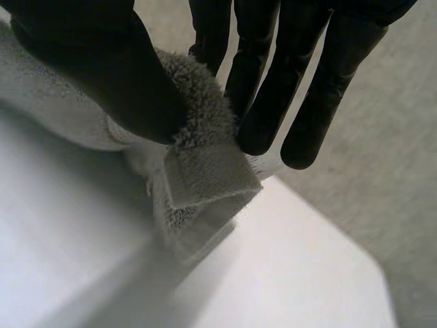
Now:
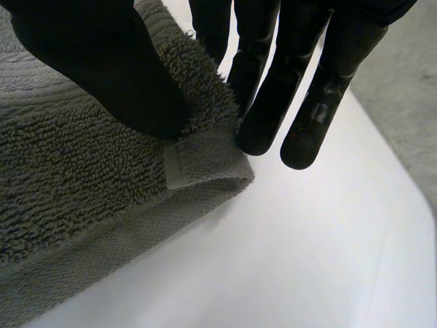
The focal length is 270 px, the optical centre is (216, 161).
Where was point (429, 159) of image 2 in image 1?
[359, 224]
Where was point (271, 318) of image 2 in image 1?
out of view
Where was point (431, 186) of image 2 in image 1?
[370, 244]
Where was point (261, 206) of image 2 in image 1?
[242, 297]
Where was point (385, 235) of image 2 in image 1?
[344, 295]
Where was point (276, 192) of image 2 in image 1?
[251, 283]
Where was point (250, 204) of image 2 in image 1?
[234, 298]
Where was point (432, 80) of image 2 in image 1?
[337, 170]
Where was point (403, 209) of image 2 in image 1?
[354, 269]
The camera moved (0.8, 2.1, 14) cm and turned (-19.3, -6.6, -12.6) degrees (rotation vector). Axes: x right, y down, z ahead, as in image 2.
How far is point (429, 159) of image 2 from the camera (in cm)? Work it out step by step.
Match in image 1: (359, 224)
Lens distortion: small
Corrected for the turn = (359, 224) rotated by (19.3, 6.6, 12.6) degrees = (386, 167)
Shift in x = 386 - 429 = -43 px
Pixels from centre = 386 - 216 = 170 px
Depth = (focal length * move right - pixels from centre * move ahead) / shift = (270 * 0.8 - 170 * 14) / (-43) = (216 - 2380) / (-43) = -2164 / (-43) = 50.3 cm
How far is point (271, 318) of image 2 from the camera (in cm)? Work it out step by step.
Match in image 1: out of view, so can't triangulate
Depth by eye ≈ 23.7 cm
